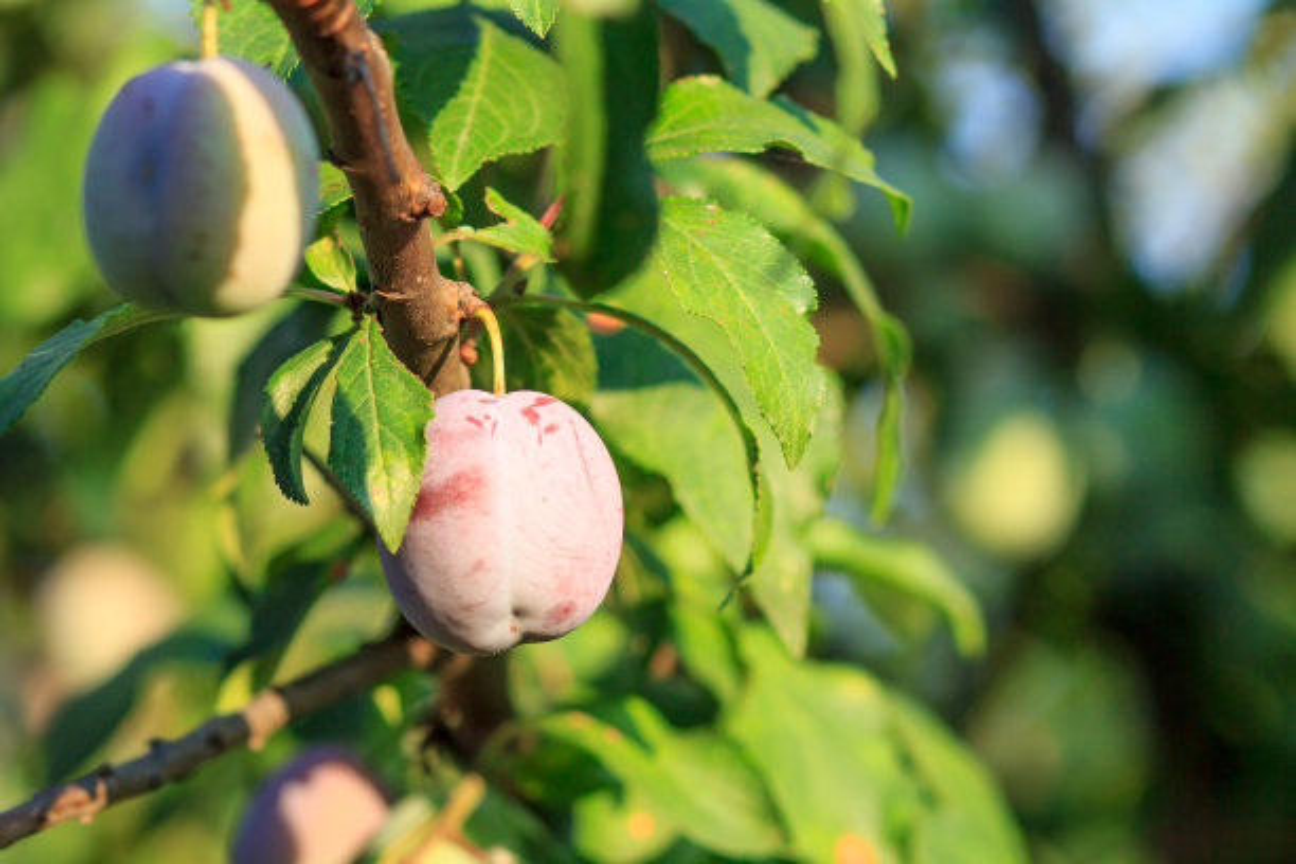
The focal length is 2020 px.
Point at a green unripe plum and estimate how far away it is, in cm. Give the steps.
Position in the image: (202, 187)
Edges: (176, 310), (227, 58)
Apparent size = √((227 − 176)² + (310 − 58)²) = 257 px
True size ≈ 4.1 cm
Depth = focal length × true size / apparent size = 2020 × 4.1 / 257 = 32.2 cm
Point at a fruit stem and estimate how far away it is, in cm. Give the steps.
Position in the image: (494, 346)
Edges: (486, 306), (502, 394)
Apparent size = √((502 − 486)² + (394 − 306)²) = 89 px
True size ≈ 1.7 cm
Depth = focal length × true size / apparent size = 2020 × 1.7 / 89 = 38.6 cm
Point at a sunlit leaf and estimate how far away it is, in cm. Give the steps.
Position in the image: (759, 132)
Edges: (661, 104), (907, 195)
Apparent size = √((907 − 661)² + (195 − 104)²) = 262 px
True size ≈ 5.3 cm
Depth = focal length × true size / apparent size = 2020 × 5.3 / 262 = 40.9 cm
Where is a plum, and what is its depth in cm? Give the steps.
Position in the image: (507, 524)
Edges: (471, 653), (545, 394)
Apparent size = √((545 − 471)² + (653 − 394)²) = 269 px
True size ≈ 4.7 cm
Depth = focal length × true size / apparent size = 2020 × 4.7 / 269 = 35.3 cm
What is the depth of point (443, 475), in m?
0.354
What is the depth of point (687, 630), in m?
0.552
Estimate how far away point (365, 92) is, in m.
0.321
